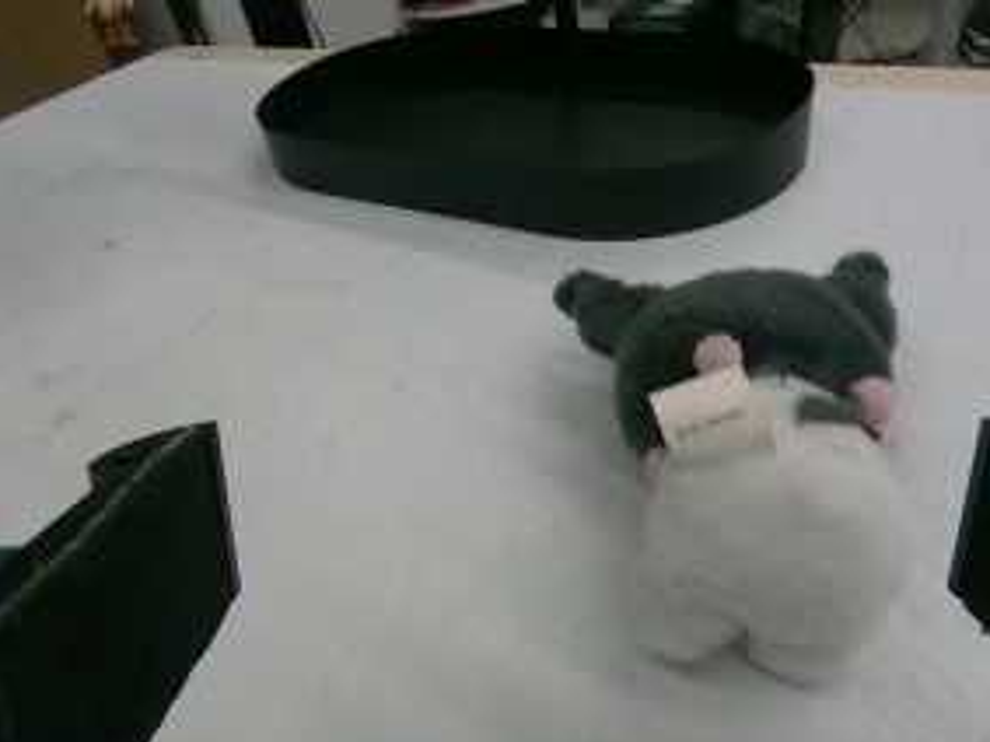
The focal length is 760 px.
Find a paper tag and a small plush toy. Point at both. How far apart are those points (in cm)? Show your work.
Paper tag: pixel (708, 414), depth ≈ 13.6 cm
Small plush toy: pixel (771, 568), depth ≈ 13.0 cm
Gap in the image plane ≈ 2.8 cm
Depth gap = 13.6 - 13.0 = 0.6 cm
Total distance = √(gap in the image plane² + depth gap²) = √(2.8² + 0.6²) = 2.9 cm
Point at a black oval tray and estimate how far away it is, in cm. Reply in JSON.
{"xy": [585, 134], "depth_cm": 38.2}
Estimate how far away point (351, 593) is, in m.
0.194
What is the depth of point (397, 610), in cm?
18.8
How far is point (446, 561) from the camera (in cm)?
19.7
